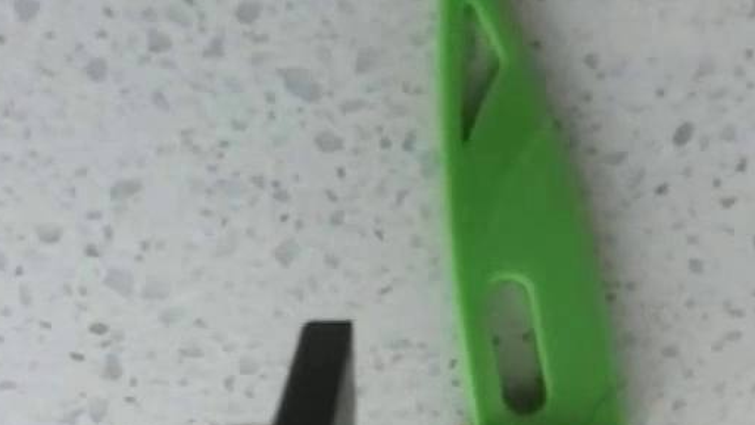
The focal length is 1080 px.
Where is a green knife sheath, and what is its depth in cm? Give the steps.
Position in the image: (536, 209)
Edge pixels: (445, 213), (585, 196)
Apparent size = √((585 - 445)² + (213 - 196)²) = 141 px
Actual size ≈ 2.4 cm
Distance = focal length · actual size / apparent size = 1080 · 2.4 / 141 = 18.4 cm
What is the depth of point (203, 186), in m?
0.180
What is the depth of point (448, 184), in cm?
17.9
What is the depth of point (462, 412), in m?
0.200
